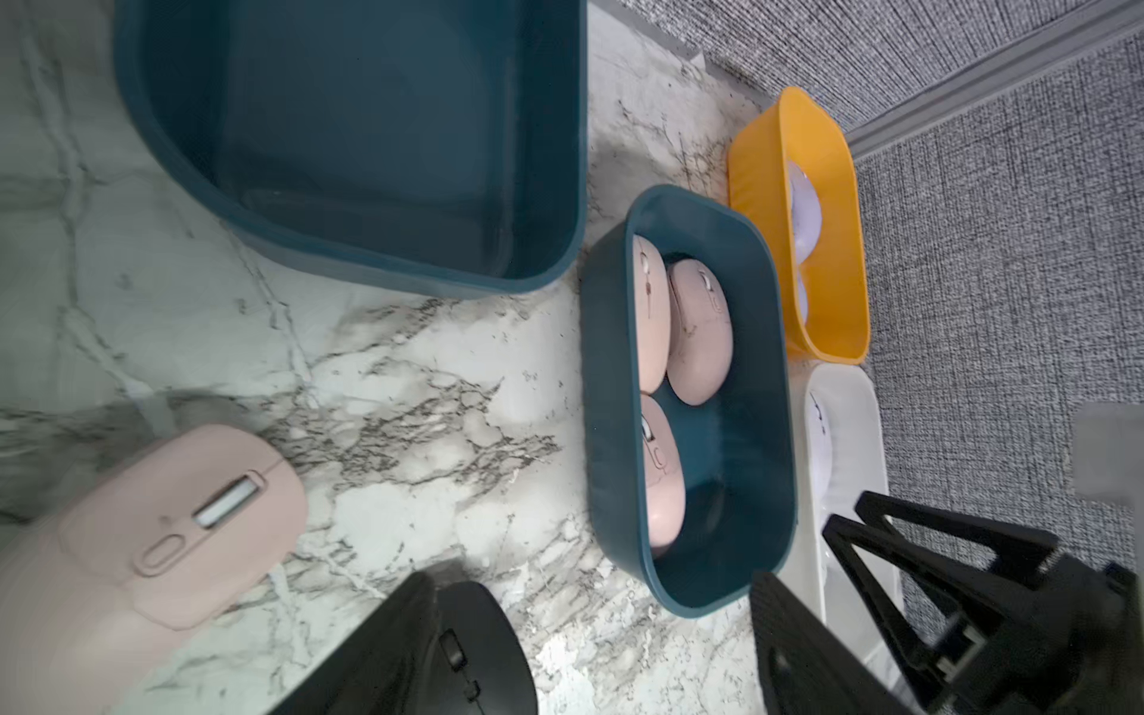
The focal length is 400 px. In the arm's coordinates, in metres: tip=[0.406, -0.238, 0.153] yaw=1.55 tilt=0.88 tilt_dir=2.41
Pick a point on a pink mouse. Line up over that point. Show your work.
Pink mouse: pixel (117, 577)
Going straight down, the gripper lands at: (417, 508)
Gap right in the picture ≈ -0.095 m
Gap up in the picture ≈ -0.004 m
Picture right, in the arm's axes = (cos(yaw), sin(yaw)) = (cos(1.55), sin(1.55)) = (0.021, 1.000)
Picture up, in the arm's axes = (-sin(yaw), cos(yaw)) = (-1.000, 0.021)
Move = gap right × picture right + gap up × picture up = -0.095 × (0.021, 1.000) + (-0.004) × (-1.000, 0.021) = (0.002, -0.095) m
Target = tip + move = (0.406, -0.238) + (0.002, -0.095) = (0.408, -0.333) m
Distance to move = √(0.002² + (-0.095)²) = 0.095 m
Lined up before moving (within 0.02 m)? 0.095 ≥ 0.02, so no
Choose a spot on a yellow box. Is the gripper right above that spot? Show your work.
Yellow box: pixel (843, 301)
Going straight down, the gripper lands at: (417, 508)
Gap right in the picture ≈ 0.408 m
Gap up in the picture ≈ 0.162 m
Picture right, in the arm's axes = (cos(yaw), sin(yaw)) = (cos(1.55), sin(1.55)) = (0.021, 1.000)
Picture up, in the arm's axes = (-sin(yaw), cos(yaw)) = (-1.000, 0.021)
Move = gap right × picture right + gap up × picture up = 0.408 × (0.021, 1.000) + 0.162 × (-1.000, 0.021) = (-0.153, 0.411) m
Target = tip + move = (0.406, -0.238) + (-0.153, 0.411) = (0.253, 0.173) m
Distance to move = √((-0.153)² + 0.411²) = 0.439 m
Lined up (within 0.02 m)? 0.439 ≥ 0.02, so no
